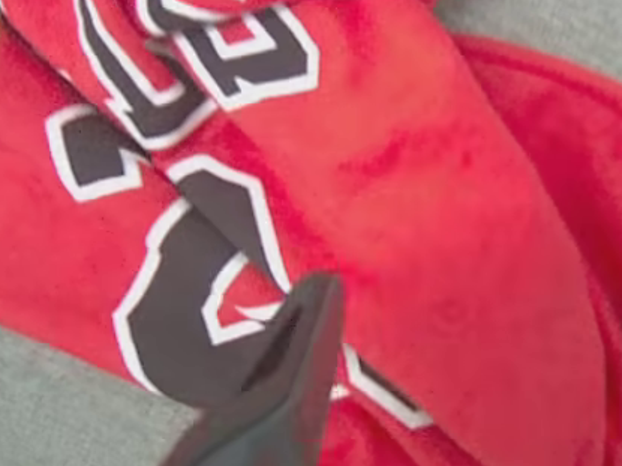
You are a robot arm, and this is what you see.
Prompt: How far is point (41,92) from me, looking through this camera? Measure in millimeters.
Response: Close to 164 mm.

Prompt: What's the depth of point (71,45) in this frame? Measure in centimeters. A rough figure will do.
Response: It's 16 cm away.

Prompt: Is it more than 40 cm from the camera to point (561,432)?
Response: no

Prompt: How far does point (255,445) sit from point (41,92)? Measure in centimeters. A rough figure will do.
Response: Estimated: 11 cm.

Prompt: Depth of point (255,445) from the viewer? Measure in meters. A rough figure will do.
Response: Looks like 0.08 m.

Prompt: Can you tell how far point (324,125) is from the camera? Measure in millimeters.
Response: The camera is 142 mm from point (324,125).

